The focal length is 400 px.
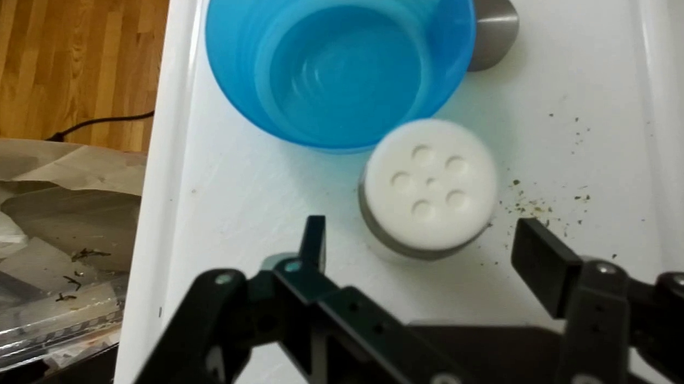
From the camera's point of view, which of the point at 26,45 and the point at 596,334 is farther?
the point at 26,45

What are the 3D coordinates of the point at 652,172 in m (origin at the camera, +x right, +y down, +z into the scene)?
(0.158, -0.010, 0.202)

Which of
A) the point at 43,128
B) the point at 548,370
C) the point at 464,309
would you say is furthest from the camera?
the point at 43,128

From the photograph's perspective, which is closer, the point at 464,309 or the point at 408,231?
the point at 408,231

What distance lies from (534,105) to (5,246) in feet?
1.435

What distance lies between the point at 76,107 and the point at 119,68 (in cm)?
19.3

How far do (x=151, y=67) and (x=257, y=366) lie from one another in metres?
1.401

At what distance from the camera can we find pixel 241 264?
0.667 feet

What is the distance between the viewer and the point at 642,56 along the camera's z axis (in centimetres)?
21.5

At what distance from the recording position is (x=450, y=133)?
118mm

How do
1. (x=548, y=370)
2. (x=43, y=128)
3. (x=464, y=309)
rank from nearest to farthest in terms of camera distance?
(x=548, y=370)
(x=464, y=309)
(x=43, y=128)

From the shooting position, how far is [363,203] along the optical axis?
0.123 m

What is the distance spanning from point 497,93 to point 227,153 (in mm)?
149

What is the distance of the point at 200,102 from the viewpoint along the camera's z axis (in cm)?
22.4

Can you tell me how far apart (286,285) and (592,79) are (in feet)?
0.662

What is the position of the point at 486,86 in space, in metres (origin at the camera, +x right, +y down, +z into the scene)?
(0.078, -0.057, 0.215)

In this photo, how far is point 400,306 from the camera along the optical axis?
19.4cm

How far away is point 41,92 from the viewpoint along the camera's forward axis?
1.371 m

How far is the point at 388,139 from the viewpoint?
0.118m

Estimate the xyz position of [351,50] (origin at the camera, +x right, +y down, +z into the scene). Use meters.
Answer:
(0.005, -0.078, 0.220)

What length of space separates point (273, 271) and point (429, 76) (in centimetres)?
14.3

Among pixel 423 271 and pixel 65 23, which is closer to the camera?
pixel 423 271

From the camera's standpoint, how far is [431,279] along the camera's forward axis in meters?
0.196
